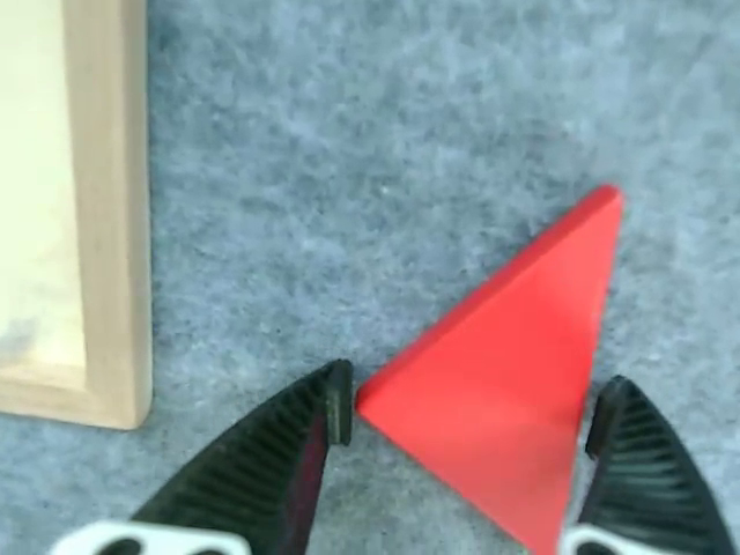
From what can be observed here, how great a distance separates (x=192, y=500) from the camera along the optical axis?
0.081 meters

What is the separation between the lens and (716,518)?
0.251 ft

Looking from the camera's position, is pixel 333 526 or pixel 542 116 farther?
pixel 333 526

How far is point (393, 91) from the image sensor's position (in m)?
0.096

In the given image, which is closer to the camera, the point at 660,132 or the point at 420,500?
the point at 660,132

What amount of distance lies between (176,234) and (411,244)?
49 millimetres

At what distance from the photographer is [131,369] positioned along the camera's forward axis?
110 mm

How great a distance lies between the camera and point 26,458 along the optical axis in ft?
0.432

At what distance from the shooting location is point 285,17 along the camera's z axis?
0.093 meters

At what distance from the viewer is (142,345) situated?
111 millimetres

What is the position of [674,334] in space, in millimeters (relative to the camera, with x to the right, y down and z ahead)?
(62, 12, 113)

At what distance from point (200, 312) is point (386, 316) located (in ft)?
0.135

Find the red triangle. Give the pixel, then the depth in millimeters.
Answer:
(510, 393), 112 millimeters

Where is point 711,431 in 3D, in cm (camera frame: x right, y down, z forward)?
(7.7, 3.6, 12.2)

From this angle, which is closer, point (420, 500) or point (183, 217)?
point (183, 217)

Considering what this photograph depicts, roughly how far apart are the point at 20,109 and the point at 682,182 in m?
0.126

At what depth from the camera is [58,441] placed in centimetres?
12.9

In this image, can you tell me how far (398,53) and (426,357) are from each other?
0.059 m
